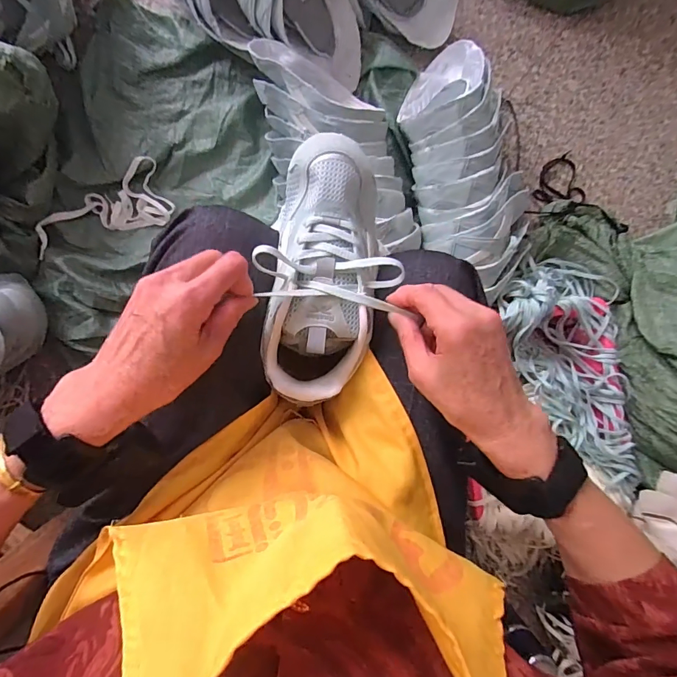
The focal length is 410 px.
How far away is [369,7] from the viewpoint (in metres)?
0.747

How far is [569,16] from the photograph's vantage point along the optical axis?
2.867 ft

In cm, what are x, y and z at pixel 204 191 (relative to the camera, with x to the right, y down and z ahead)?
(-24.7, -27.1, 75.7)

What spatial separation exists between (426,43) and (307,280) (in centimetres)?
69.5

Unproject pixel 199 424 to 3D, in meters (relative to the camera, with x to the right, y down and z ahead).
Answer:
(-0.119, 0.073, 0.350)

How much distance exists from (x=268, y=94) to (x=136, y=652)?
2.427 ft

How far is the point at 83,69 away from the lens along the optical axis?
28.57 inches

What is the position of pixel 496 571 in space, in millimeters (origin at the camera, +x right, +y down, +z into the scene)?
(298, 439, 774)

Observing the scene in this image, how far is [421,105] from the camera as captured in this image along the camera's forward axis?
77.3 cm

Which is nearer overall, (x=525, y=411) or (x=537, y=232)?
(x=525, y=411)

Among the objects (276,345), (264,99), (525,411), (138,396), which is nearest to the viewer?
(138,396)

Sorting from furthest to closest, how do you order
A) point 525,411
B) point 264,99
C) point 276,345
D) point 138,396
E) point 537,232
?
1. point 537,232
2. point 264,99
3. point 276,345
4. point 525,411
5. point 138,396

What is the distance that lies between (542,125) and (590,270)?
315 millimetres

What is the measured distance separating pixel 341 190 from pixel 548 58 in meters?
0.778

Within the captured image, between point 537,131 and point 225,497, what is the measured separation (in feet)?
2.950

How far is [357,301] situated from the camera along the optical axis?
1.166 feet

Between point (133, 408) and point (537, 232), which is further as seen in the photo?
point (537, 232)

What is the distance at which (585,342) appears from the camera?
29.75 inches

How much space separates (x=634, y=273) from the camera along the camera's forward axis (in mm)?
774

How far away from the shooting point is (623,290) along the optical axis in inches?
30.20

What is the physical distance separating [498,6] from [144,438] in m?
1.041

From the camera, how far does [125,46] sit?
2.421ft
